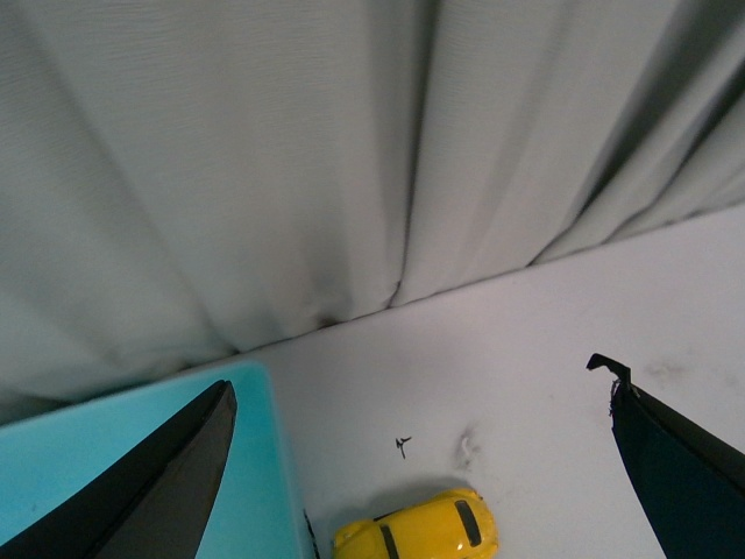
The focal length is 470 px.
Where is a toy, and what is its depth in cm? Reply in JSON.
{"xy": [448, 526], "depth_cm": 27.1}
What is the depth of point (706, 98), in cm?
26.6
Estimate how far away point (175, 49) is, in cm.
14.5
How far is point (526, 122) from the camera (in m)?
0.225
